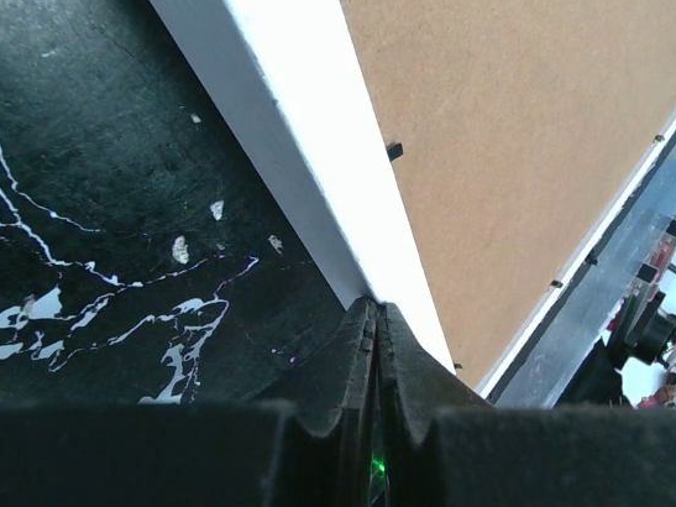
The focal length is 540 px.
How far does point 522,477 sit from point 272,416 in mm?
16

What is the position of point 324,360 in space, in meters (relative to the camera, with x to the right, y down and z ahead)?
(-0.002, 0.020, 0.099)

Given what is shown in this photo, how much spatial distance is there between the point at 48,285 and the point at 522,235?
0.585 feet

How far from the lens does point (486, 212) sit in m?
0.185

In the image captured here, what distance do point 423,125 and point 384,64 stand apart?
0.083ft

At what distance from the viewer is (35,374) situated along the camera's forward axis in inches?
4.22

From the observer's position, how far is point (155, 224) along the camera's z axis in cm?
11.1

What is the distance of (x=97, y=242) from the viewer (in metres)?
0.103

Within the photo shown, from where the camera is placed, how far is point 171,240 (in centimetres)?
11.5

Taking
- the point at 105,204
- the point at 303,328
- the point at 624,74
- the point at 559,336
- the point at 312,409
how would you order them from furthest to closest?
the point at 559,336
the point at 624,74
the point at 303,328
the point at 105,204
the point at 312,409

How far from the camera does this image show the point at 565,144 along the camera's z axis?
21.0cm

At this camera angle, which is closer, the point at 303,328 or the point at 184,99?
the point at 184,99

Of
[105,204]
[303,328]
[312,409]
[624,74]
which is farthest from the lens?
[624,74]

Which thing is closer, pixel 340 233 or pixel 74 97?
pixel 74 97

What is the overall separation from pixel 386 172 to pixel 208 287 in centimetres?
5.0

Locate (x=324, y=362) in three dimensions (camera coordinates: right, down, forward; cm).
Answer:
(-0.2, 2.0, 9.8)

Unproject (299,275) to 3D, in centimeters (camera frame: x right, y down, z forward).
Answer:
(-1.1, 0.6, 15.4)

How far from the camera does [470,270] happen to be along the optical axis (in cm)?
19.8

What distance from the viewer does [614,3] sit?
0.183m

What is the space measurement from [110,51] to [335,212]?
4.9 cm

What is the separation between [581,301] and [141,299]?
524 mm

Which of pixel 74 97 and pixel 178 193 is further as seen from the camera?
pixel 178 193

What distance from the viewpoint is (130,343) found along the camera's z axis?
0.121m
